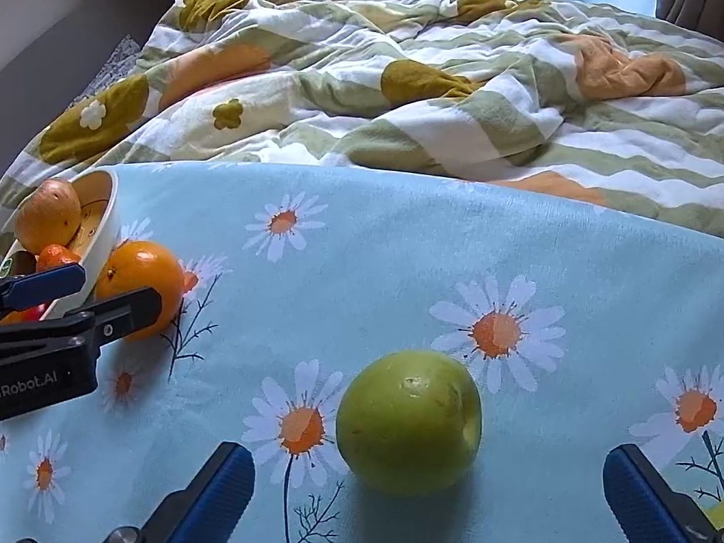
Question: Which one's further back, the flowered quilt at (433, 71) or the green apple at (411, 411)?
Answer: The flowered quilt lies farther out.

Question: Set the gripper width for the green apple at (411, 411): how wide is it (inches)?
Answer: Best guess: 1.9 in.

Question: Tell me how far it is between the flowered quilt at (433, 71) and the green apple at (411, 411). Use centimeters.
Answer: About 60.1 cm.

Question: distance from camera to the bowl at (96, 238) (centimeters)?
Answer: 22.4 cm, roughly.

